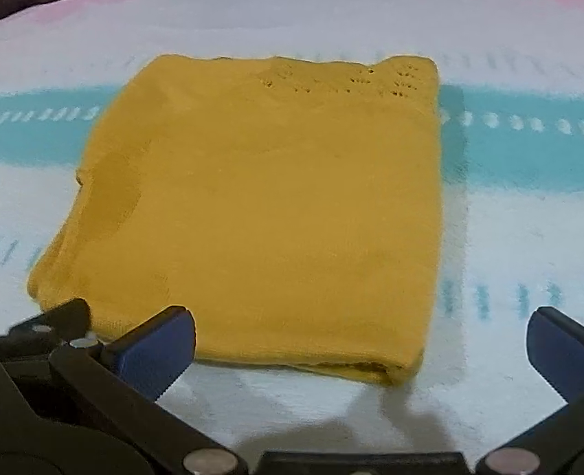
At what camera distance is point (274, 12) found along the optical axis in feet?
1.49

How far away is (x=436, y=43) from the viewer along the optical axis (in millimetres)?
384

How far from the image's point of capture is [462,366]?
206mm

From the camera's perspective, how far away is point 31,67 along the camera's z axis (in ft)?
1.51

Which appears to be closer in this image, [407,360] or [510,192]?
[407,360]

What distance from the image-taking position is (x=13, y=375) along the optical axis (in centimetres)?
8.1

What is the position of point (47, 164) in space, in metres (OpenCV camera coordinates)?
(-0.180, -0.049, 0.340)

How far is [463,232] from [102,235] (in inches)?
7.37

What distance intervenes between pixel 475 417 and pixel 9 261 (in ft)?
0.88

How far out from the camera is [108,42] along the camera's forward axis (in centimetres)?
46.7

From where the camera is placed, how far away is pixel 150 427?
68 mm

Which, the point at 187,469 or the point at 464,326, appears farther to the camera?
the point at 464,326

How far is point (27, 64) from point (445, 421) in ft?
1.66

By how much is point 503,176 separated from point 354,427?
6.65 inches

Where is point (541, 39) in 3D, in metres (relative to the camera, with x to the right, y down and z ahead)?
(0.210, -0.170, 0.378)

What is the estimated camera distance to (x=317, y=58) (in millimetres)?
386

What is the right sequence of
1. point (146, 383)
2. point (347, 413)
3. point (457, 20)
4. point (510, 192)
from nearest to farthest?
point (146, 383), point (347, 413), point (510, 192), point (457, 20)
